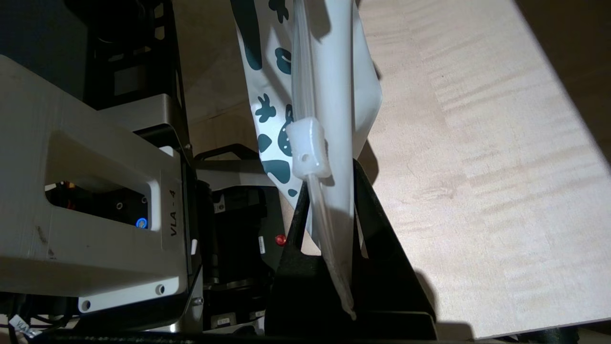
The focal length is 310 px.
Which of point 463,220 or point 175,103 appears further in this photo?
point 175,103

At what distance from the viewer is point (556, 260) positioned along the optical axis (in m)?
0.178

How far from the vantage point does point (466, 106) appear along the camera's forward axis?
220 mm

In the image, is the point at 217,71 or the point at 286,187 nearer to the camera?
the point at 286,187

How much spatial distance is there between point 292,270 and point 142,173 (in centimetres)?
33.2

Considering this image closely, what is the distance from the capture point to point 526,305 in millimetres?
174

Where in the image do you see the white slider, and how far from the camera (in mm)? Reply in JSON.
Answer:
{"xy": [310, 148], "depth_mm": 68}

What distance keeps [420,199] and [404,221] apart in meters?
0.018

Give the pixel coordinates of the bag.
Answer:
(329, 71)

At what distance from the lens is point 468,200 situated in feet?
0.654

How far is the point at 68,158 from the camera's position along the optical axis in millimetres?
284

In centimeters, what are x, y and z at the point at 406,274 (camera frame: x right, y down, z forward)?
(2.3, 2.4, 7.3)

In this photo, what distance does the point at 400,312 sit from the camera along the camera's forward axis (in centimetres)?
6.7

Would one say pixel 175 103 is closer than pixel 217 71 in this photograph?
Yes

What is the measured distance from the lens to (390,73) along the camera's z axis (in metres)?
0.242

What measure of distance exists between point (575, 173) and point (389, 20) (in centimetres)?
17.5

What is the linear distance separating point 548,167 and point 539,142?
0.70 inches

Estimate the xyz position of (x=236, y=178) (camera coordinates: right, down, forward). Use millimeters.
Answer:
(-195, 13, 845)

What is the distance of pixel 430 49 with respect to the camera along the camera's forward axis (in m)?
0.241
